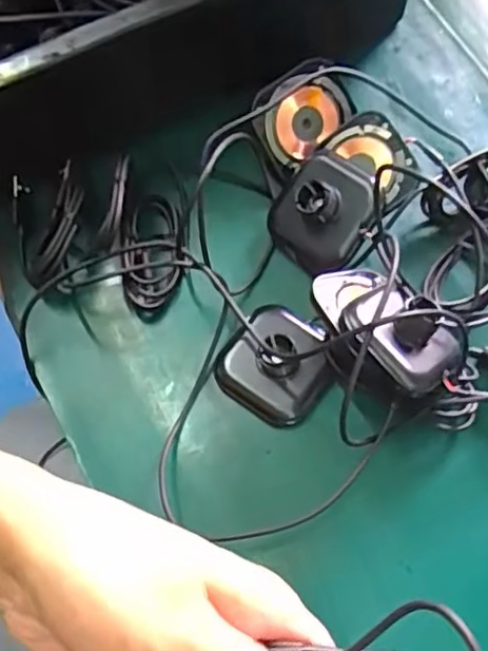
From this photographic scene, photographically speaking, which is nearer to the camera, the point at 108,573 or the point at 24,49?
the point at 108,573

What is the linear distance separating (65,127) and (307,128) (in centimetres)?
13.6

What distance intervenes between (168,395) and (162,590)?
183mm

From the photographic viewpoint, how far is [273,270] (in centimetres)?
39.6

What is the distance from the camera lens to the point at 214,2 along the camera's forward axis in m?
0.361

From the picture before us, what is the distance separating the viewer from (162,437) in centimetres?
36.2

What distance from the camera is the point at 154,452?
359 mm

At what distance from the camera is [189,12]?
359 mm

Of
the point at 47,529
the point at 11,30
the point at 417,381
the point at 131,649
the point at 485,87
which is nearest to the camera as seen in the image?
the point at 131,649

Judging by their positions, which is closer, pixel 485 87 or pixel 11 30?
pixel 11 30

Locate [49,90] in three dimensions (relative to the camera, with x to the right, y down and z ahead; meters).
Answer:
(-0.097, -0.116, 0.359)

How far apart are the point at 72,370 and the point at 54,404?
0.94 inches

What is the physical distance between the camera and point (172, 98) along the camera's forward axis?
39.6 centimetres

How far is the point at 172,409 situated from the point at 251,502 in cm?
6.8

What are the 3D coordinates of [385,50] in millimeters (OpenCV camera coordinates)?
(95, -181, 460)

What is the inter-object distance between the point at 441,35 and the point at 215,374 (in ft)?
0.913

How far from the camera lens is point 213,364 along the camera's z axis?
1.234 ft

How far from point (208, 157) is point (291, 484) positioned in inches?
6.74

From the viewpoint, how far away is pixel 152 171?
0.427 m

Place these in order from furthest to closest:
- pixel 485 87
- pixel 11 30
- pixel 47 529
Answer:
pixel 485 87, pixel 11 30, pixel 47 529

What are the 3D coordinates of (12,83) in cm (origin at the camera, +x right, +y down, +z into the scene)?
(-11.1, -11.4, 34.7)

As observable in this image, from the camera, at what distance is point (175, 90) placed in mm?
392

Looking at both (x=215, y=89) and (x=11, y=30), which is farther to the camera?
(x=215, y=89)
